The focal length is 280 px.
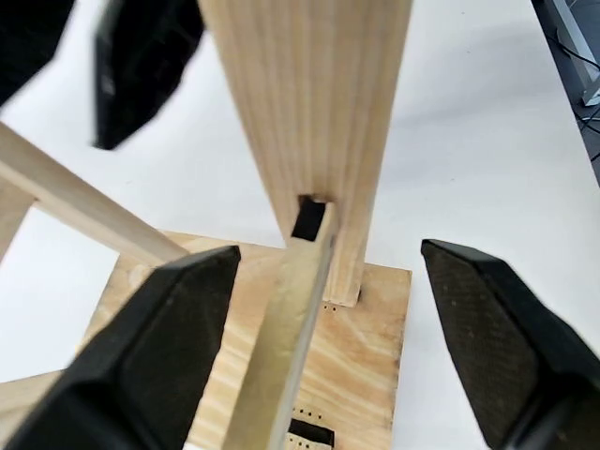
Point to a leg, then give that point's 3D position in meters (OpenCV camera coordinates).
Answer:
(309, 103), at (-0.002, -0.030, 0.063)

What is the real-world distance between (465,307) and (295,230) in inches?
2.04

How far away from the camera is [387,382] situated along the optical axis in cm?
18.3

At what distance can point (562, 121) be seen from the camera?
0.23 m

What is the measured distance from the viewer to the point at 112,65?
3.35 inches

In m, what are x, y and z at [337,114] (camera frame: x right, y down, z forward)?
(0.005, -0.028, 0.064)

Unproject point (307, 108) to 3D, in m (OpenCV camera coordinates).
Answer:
(-0.002, -0.030, 0.064)

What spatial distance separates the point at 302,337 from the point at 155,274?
0.130 ft

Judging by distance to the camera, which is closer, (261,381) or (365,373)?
(261,381)

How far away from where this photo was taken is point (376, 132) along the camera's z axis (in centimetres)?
6.7

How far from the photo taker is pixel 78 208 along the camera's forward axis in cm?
11.5

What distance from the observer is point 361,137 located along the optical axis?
2.69 inches

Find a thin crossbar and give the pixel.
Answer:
[282,348]

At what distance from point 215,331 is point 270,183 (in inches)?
1.92

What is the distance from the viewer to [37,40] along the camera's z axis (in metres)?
0.10

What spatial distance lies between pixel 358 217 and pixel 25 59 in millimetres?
135

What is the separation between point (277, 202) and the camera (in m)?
0.10

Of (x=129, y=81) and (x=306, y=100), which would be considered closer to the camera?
(x=306, y=100)

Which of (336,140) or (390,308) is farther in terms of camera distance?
(390,308)
